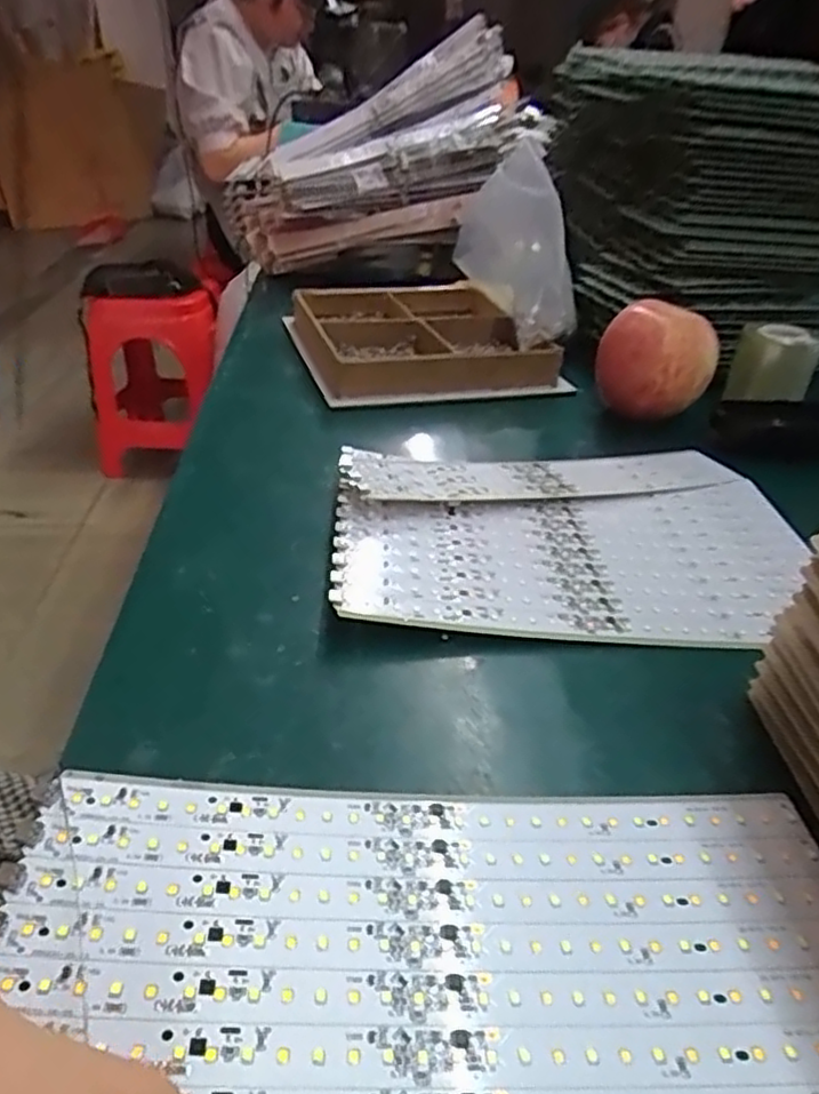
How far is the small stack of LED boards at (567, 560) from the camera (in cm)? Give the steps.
Endpoints: (332, 533), (809, 554)
Physical size ≈ 29.7 cm
Size in pixels = √((809 − 332)² + (554 − 533)²) = 477 px
Focal length ≈ 740 px
Depth = focal length × physical size / size in pixels = 740 × 29.7 / 477 = 46.1 cm
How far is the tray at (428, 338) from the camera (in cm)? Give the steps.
Endpoints: (301, 359), (563, 348)
Physical size ≈ 25.4 cm
Size in pixels = √((563 − 301)² + (359 − 348)²) = 262 px
Depth = focal length × physical size / size in pixels = 740 × 25.4 / 262 = 71.7 cm
